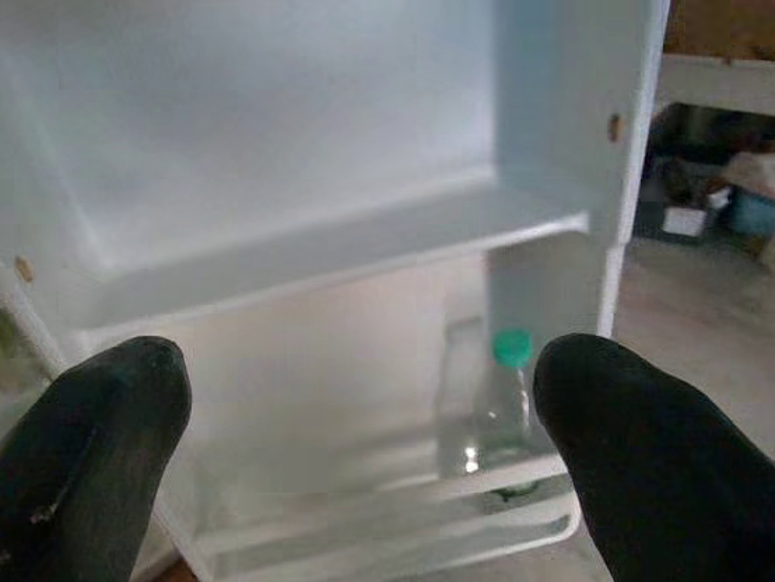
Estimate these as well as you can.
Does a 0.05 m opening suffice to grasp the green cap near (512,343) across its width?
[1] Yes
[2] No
1
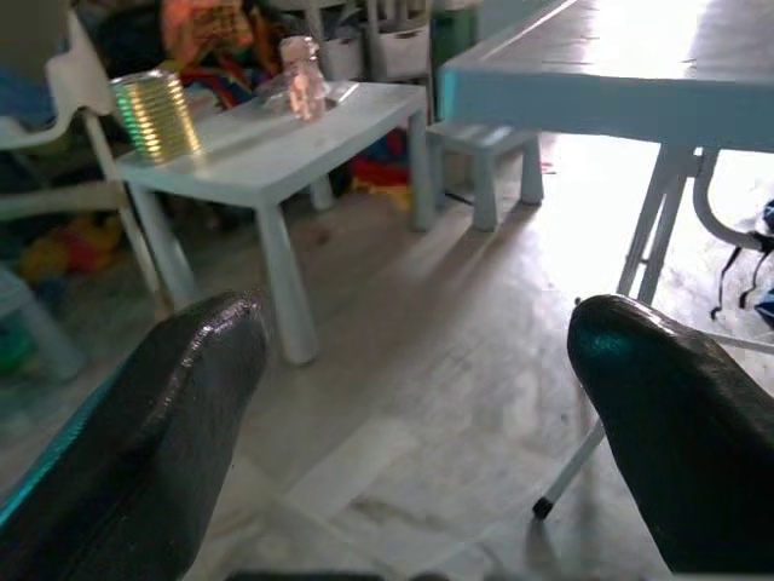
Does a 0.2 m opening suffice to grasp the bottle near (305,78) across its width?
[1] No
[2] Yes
2
